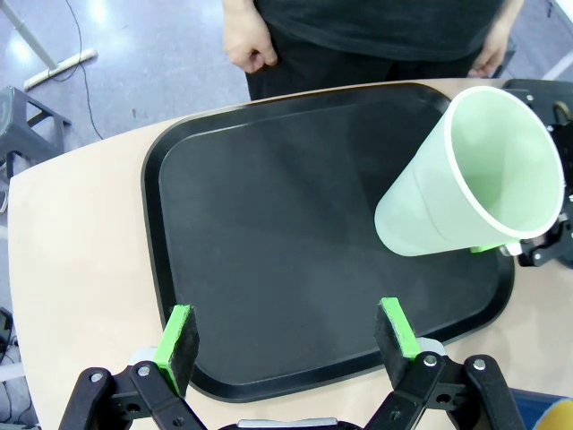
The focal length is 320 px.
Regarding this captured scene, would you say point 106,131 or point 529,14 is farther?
point 529,14

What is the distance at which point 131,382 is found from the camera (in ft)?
0.29

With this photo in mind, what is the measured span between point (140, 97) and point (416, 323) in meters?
1.41

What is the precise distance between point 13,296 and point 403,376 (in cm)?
38.4

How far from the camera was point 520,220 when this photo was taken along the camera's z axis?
0.503 ft

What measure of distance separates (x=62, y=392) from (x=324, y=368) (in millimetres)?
272

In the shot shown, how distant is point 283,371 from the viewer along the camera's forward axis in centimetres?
26.1

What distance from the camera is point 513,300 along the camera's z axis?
0.28 m

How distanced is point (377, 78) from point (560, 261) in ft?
1.15

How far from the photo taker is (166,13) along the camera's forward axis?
1.39 metres

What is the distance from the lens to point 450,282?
28.4 cm

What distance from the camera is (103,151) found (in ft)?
0.99

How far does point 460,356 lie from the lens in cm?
27.2

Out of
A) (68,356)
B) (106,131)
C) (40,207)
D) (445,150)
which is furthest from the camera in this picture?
(106,131)

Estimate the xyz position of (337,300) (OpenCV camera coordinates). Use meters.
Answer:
(0.046, 0.070, 0.277)

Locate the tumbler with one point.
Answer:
(466, 175)

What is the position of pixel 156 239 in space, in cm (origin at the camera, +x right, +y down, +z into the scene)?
(-11.6, 1.7, 27.3)

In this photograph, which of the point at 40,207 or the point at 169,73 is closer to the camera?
the point at 40,207
